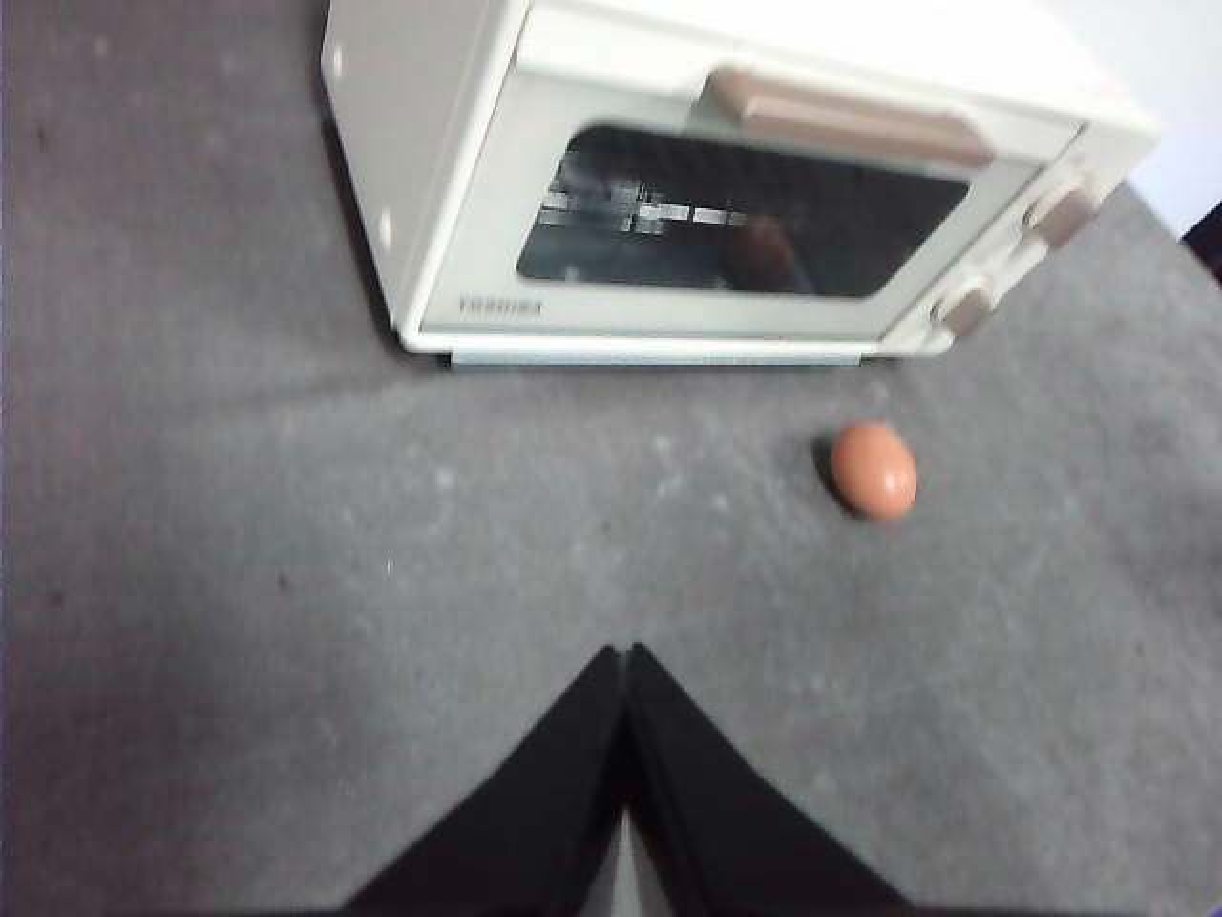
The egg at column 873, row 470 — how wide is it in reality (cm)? 4.7 centimeters
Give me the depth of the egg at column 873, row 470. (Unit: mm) 482 millimeters
